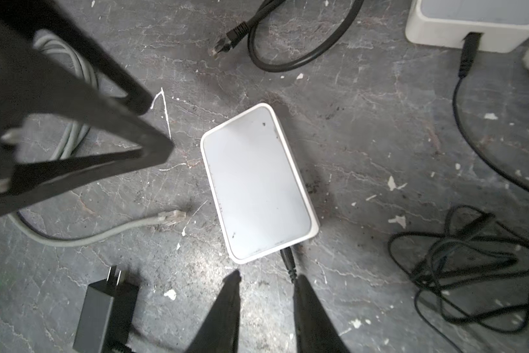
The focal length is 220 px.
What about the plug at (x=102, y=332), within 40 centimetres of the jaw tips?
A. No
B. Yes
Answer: B
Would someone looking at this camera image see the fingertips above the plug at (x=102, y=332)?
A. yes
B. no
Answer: A
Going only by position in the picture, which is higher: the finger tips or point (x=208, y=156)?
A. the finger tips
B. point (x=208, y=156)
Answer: B
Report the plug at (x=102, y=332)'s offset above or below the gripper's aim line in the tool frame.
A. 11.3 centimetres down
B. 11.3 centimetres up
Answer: A
